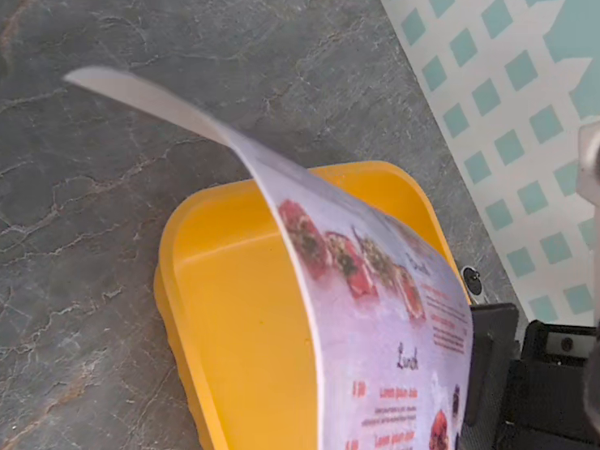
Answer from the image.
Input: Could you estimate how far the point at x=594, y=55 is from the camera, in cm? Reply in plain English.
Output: From the lens, the point at x=594, y=55 is about 53.5 cm away.
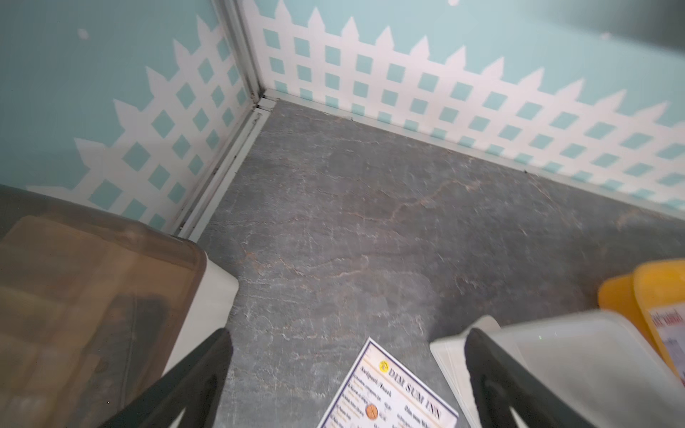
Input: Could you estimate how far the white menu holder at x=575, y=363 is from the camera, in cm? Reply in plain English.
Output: From the lens, the white menu holder at x=575, y=363 is about 19.0 cm away.
